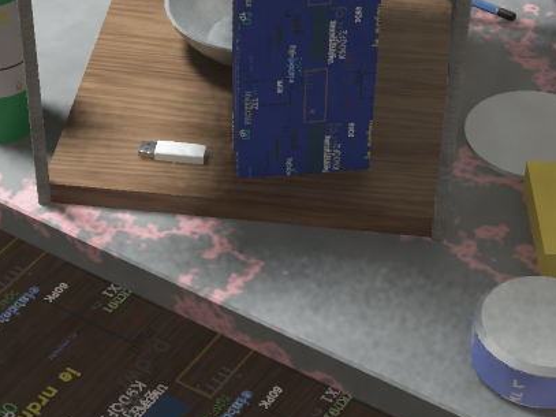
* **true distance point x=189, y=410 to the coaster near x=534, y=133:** 771 mm
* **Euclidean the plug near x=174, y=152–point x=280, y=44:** 124 mm
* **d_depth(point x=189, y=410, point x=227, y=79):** 633 mm
